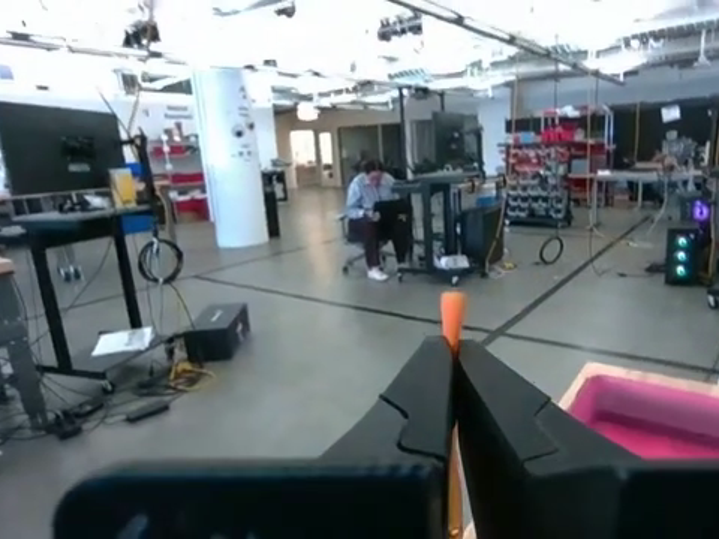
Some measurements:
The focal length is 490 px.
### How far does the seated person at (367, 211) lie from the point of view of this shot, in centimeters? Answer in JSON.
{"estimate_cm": 439.6}

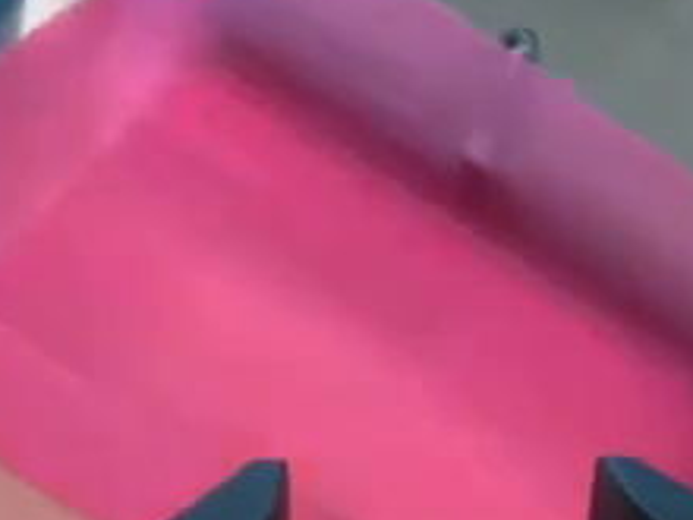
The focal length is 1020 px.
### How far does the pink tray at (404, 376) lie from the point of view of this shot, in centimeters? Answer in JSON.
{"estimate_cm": 31.8}

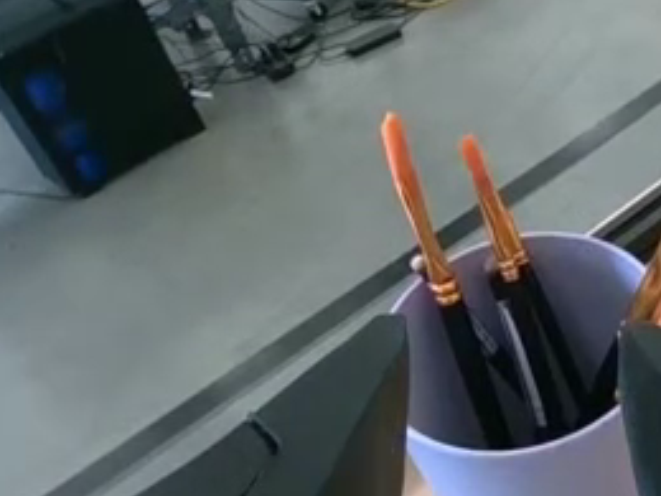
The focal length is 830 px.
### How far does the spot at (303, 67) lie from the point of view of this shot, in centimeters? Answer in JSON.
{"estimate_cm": 278.0}

